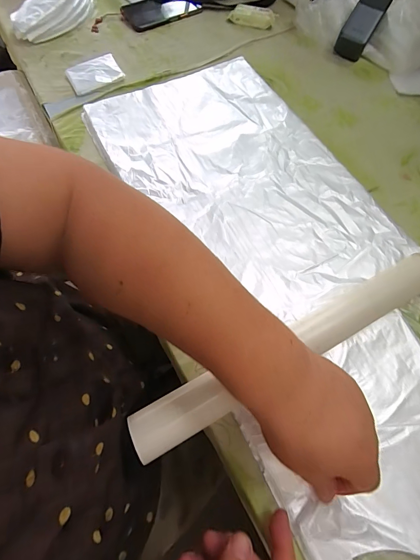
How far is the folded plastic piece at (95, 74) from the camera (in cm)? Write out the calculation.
Endpoints: (70, 85), (118, 65)
Physical span ~ 8.9 cm
Span in the image = sqrt((118 - 70)**2 + (85 - 65)**2) = 52 px
Focal length ~ 320 px
Distance = focal length * physical span / span in the image = 320 * 8.9 / 52 = 54.8 cm
